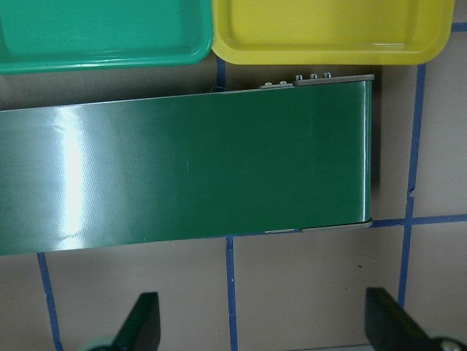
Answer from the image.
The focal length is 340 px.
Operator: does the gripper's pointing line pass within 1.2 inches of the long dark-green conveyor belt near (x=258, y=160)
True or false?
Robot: False
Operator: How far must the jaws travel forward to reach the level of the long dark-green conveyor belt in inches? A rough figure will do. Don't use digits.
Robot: Eight inches
